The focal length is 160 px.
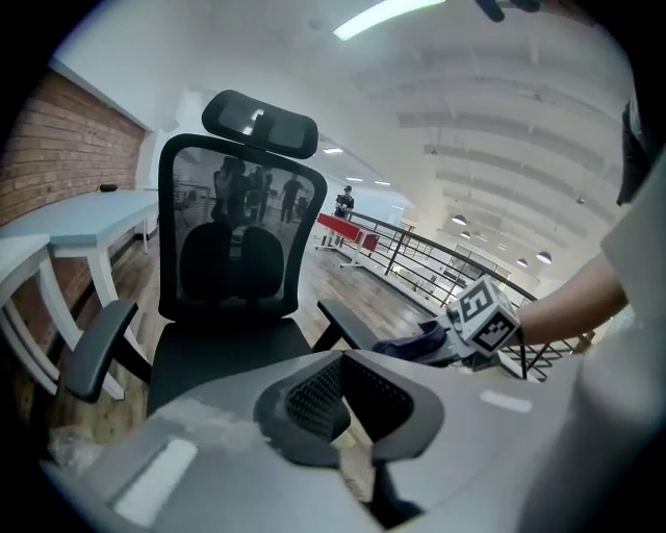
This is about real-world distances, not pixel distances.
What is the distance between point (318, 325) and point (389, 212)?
4.543 metres

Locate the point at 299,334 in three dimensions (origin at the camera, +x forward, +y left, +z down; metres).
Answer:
(0.552, 0.151, 0.227)

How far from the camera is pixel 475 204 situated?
425.0 cm

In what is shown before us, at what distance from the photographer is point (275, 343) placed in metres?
0.483

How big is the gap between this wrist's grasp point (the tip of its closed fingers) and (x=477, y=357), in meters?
0.228

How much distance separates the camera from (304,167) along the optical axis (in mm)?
474

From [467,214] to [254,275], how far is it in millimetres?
6539

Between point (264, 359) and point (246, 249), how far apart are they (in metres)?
0.340

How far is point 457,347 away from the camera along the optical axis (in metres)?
0.198

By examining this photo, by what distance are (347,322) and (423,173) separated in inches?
217.83

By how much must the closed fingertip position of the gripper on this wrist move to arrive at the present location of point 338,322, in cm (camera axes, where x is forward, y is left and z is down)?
(30.4, 1.1, 7.8)

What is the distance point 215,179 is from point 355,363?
543 millimetres

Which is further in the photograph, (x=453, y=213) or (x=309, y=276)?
(x=453, y=213)

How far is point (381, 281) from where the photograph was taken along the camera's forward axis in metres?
2.731

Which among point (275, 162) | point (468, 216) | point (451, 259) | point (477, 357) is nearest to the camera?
point (477, 357)

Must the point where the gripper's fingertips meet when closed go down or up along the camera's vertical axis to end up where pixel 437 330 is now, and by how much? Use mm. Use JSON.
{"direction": "down", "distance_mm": 39}

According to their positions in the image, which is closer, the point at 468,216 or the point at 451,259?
the point at 451,259

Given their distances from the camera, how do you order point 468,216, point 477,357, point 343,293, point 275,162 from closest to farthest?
1. point 477,357
2. point 275,162
3. point 343,293
4. point 468,216

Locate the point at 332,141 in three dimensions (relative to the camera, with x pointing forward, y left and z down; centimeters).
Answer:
(230.1, 13.2, -235.1)

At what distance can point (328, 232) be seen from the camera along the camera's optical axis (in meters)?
3.402

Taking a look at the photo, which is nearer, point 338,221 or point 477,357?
point 477,357

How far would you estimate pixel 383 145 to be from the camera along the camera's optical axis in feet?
9.468

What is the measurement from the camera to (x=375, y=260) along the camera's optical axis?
300.5 centimetres

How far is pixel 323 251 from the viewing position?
325.5cm

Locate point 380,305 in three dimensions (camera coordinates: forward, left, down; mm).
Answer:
(1954, -515, 408)

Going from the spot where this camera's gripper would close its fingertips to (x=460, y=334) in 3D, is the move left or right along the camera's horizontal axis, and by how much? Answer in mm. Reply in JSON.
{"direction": "right", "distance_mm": 178}

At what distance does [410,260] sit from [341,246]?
165.2cm
